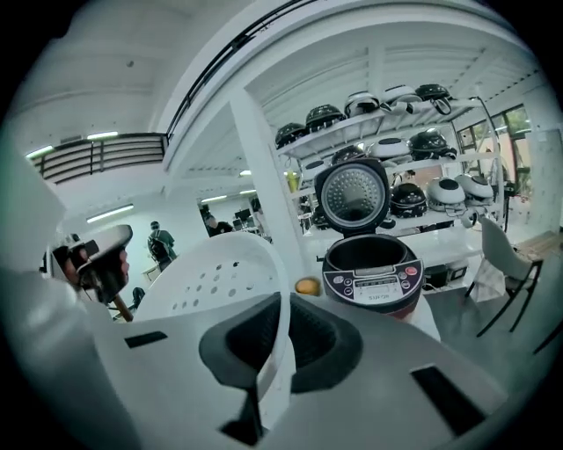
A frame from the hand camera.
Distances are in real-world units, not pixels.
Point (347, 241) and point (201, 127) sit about 2.09 m from each other.
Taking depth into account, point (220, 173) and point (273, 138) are 3.03 m apart.
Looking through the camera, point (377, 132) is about 1.03 m away.
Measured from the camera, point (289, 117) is 2.04 m away.
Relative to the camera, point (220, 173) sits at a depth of 3.48 m.
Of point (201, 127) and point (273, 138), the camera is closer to point (273, 138).
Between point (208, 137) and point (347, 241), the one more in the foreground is point (347, 241).
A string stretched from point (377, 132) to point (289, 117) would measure 1.71 m.
